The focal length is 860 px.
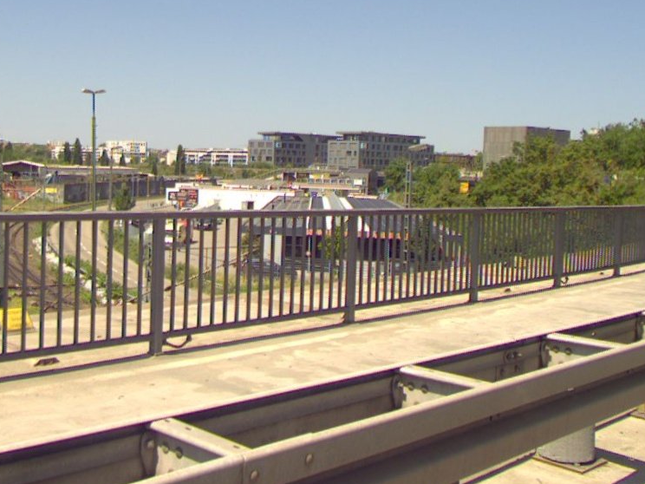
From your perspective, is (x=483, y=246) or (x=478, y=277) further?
(x=478, y=277)

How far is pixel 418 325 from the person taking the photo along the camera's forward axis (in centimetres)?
792

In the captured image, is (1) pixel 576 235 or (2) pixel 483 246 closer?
(2) pixel 483 246

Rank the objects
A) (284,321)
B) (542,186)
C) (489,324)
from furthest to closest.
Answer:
(542,186) > (489,324) > (284,321)

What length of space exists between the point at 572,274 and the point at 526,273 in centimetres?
84

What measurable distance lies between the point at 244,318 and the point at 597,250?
6.70 m

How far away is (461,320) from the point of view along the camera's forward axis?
8397 millimetres

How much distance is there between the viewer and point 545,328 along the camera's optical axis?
27.5ft

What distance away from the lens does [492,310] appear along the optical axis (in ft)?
30.1

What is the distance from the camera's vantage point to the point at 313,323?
7699 millimetres

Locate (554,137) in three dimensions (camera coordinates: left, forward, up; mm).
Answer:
(-20470, 83901, 9274)

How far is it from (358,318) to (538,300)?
2.88 meters

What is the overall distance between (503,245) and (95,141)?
2814 centimetres

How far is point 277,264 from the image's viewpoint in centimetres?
697

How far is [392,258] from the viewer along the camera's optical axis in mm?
8422

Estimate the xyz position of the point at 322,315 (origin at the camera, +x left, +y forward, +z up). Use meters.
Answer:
(0.02, 8.12, -0.64)

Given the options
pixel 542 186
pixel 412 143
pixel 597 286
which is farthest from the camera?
pixel 542 186

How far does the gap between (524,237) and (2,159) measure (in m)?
54.6

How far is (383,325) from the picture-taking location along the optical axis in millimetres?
7766

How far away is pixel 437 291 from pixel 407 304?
1210 mm

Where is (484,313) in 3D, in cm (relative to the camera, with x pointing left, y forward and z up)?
(-151, 890, -65)

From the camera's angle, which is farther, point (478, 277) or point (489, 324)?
point (478, 277)

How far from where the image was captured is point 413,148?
105 ft
